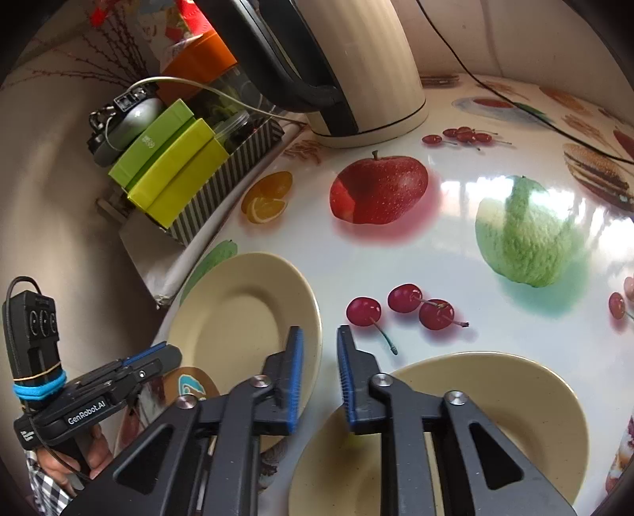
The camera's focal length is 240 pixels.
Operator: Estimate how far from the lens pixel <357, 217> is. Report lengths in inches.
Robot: 6.8 inches
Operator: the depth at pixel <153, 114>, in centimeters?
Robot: 26.1 centimeters
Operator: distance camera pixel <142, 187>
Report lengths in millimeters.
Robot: 243 millimeters
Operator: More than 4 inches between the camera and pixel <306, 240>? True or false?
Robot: true
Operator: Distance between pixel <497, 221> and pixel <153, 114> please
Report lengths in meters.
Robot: 0.449 meters
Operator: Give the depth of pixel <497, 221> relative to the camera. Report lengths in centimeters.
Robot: 12.2 centimeters
